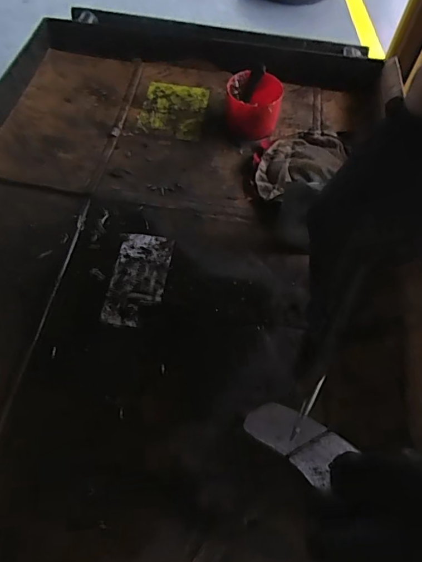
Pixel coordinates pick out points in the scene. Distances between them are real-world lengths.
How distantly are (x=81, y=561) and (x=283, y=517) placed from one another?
0.138m

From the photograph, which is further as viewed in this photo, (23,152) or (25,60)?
(25,60)

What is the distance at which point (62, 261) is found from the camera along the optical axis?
0.389 metres

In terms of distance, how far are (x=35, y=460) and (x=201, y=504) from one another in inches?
4.84

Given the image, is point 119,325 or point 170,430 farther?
point 119,325

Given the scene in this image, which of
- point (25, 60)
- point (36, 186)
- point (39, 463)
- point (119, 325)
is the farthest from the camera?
point (25, 60)

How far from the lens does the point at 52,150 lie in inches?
18.24

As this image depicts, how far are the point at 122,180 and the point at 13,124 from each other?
0.160m

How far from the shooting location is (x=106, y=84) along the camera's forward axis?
53.4 cm

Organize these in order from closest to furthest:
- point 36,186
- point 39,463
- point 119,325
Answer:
1. point 39,463
2. point 119,325
3. point 36,186

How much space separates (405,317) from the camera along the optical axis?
33.3 centimetres

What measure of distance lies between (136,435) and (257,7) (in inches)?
106.57

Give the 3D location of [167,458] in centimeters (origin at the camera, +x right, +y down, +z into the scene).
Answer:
(-3.2, 13.1, 30.2)

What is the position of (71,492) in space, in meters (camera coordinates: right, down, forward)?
(-0.098, 0.149, 0.287)

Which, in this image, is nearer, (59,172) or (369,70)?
(59,172)

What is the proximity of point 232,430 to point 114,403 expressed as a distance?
0.311 feet

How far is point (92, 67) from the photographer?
21.56 inches

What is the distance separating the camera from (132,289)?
379 millimetres

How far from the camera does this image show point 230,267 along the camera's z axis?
391 mm

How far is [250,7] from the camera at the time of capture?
236.5cm

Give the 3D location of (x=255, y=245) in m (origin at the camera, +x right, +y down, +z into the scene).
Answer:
(0.044, -0.036, 0.404)

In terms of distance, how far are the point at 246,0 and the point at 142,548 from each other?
2.712m

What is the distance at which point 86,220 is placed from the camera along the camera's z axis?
1.356 ft
